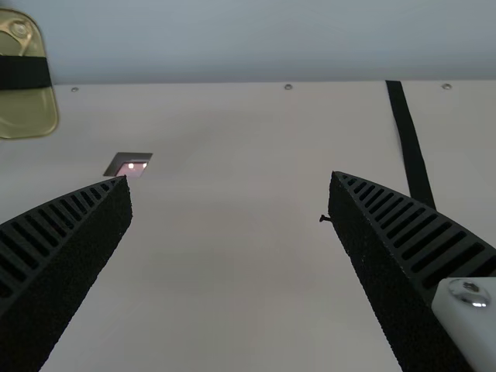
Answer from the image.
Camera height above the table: 30.5 centimetres.
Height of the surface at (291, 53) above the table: 2.9 centimetres.
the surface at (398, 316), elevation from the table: 22.3 centimetres.
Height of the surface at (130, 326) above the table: 0.0 centimetres.
